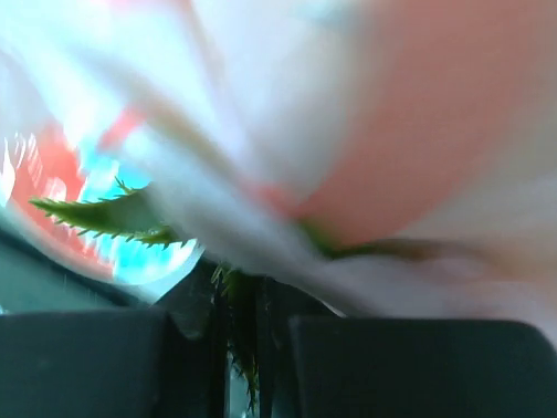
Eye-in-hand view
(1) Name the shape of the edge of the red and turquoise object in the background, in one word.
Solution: Curved
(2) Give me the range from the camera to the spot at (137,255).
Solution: 33.5 centimeters
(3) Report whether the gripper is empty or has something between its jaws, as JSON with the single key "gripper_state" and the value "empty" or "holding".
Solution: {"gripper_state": "holding"}
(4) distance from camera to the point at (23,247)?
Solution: 42.4 centimeters
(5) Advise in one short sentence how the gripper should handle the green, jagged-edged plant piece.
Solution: Grip it lightly so the thin, jagged parts don't get crushed or torn.
